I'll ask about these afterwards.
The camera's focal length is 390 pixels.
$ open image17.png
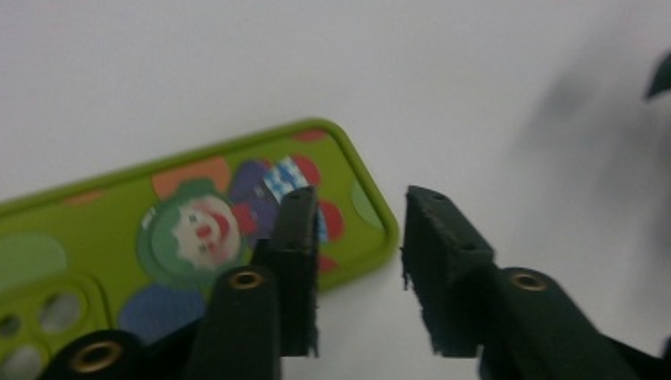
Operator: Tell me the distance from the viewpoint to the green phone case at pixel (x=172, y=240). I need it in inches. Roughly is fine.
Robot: 6
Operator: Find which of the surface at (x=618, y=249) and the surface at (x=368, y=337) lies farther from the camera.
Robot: surface at (x=618, y=249)
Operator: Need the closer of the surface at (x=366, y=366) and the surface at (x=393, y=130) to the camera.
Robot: surface at (x=366, y=366)
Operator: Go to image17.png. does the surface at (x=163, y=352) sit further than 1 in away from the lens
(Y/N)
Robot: Y
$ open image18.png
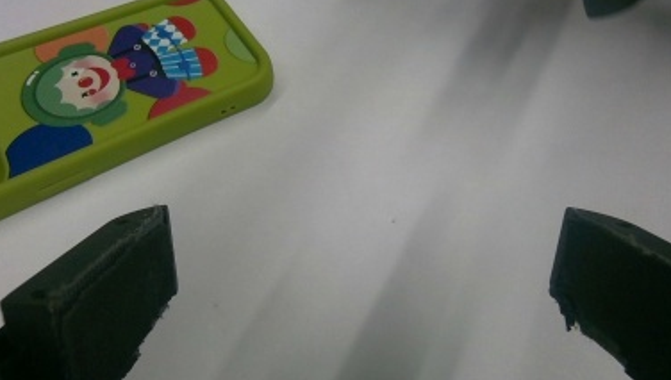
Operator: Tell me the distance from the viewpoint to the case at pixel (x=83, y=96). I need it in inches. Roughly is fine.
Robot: 6
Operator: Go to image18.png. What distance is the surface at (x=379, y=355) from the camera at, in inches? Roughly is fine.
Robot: 5
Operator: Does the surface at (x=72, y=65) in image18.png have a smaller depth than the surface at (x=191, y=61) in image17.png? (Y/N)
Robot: Y
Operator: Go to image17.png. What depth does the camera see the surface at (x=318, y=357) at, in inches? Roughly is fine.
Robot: 6
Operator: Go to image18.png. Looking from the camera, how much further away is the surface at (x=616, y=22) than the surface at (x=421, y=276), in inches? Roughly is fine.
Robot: 3
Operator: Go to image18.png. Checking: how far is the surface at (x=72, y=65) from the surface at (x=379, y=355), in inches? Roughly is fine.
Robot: 7
